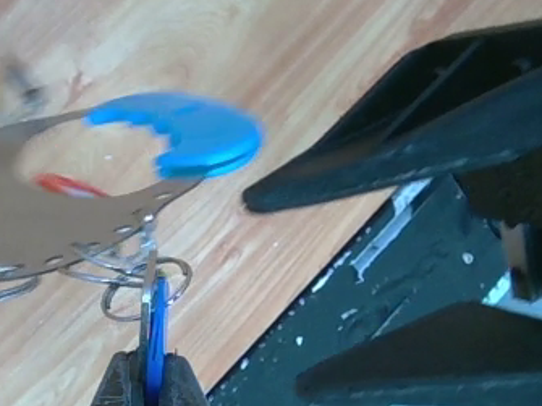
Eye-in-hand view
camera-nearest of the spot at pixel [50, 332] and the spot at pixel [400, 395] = spot at pixel [400, 395]
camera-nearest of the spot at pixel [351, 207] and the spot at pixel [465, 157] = spot at pixel [465, 157]
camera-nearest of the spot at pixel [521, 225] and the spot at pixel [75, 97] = spot at pixel [521, 225]
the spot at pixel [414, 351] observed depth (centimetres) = 22.2
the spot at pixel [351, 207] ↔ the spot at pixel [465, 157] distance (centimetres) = 32.2
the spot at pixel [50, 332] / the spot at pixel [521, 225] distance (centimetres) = 28.0
